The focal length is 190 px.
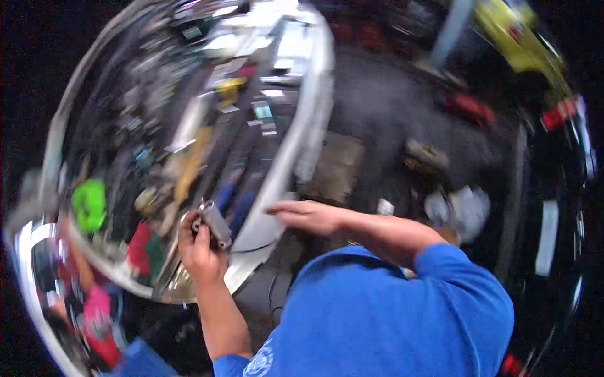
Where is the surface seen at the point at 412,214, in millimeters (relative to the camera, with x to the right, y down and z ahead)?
(795, 129, 1247)

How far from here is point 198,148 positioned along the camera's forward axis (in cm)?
43.8

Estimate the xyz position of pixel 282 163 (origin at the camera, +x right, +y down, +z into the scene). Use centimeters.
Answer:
(-6.4, -10.4, 58.6)

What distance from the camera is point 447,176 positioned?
1.119 meters

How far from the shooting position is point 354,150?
1.234m

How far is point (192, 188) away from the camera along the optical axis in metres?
0.442

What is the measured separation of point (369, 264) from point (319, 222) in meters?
0.132

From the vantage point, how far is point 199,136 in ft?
1.428

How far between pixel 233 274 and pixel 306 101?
64.9 centimetres

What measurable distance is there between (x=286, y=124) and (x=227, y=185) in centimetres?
26.1

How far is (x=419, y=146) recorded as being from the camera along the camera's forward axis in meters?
1.201

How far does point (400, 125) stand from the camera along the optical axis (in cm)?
123.4

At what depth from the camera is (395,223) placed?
334 mm

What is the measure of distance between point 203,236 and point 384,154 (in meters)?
1.300

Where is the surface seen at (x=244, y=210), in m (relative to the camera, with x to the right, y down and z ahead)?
(-0.168, 0.038, 0.542)

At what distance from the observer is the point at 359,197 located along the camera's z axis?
1.225 meters

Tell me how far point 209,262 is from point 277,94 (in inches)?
19.29
